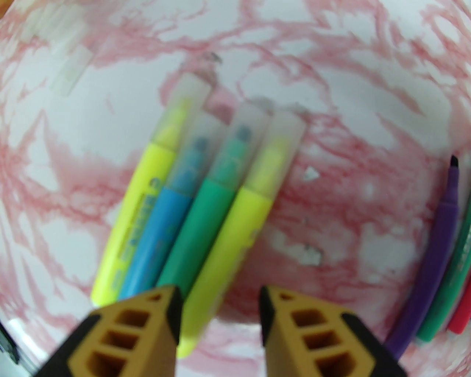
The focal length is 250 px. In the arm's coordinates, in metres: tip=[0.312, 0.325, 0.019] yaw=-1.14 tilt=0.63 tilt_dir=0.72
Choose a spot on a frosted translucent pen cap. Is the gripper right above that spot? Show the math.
Frosted translucent pen cap: pixel (275, 155)
Spot straight below the gripper: (229, 293)
Error right in the image ≈ 0.019 m
Error up in the image ≈ 0.058 m
Image right, in the arm's axes = (cos(yaw), sin(yaw)) = (cos(-1.14), sin(-1.14)) = (0.418, -0.909)
Image up, in the arm's axes = (-sin(yaw), cos(yaw)) = (0.909, 0.418)
Move = error right × image right + error up × image up = 0.019 × (0.418, -0.909) + 0.058 × (0.909, 0.418) = (0.061, 0.007) m
Target = tip + move = (0.312, 0.325) + (0.061, 0.007) = (0.373, 0.332) m
Length of the move = √(0.061² + 0.007²) = 0.061 m
Lined up (within 0.02 m)? 0.061 ≥ 0.02, so no
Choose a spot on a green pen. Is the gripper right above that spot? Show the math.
Green pen: pixel (215, 197)
Spot straight below the gripper: (229, 293)
Error right in the image ≈ -0.005 m
Error up in the image ≈ 0.042 m
Image right, in the arm's axes = (cos(yaw), sin(yaw)) = (cos(-1.14), sin(-1.14)) = (0.418, -0.909)
Image up, in the arm's axes = (-sin(yaw), cos(yaw)) = (0.909, 0.418)
Move = error right × image right + error up × image up = -0.005 × (0.418, -0.909) + 0.042 × (0.909, 0.418) = (0.036, 0.022) m
Target = tip + move = (0.312, 0.325) + (0.036, 0.022) = (0.348, 0.347) m
Length of the move = √(0.036² + 0.022²) = 0.042 m
Lined up (within 0.02 m)? 0.042 ≥ 0.02, so no
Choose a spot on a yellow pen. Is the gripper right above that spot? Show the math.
Yellow pen: pixel (247, 214)
Spot straight below the gripper: (229, 293)
Error right in the image ≈ 0.007 m
Error up in the image ≈ 0.035 m
Image right, in the arm's axes = (cos(yaw), sin(yaw)) = (cos(-1.14), sin(-1.14)) = (0.418, -0.909)
Image up, in the arm's axes = (-sin(yaw), cos(yaw)) = (0.909, 0.418)
Move = error right × image right + error up × image up = 0.007 × (0.418, -0.909) + 0.035 × (0.909, 0.418) = (0.035, 0.008) m
Target = tip + move = (0.312, 0.325) + (0.035, 0.008) = (0.347, 0.333) m
Length of the move = √(0.035² + 0.008²) = 0.036 m
Lined up (within 0.02 m)? 0.036 ≥ 0.02, so no
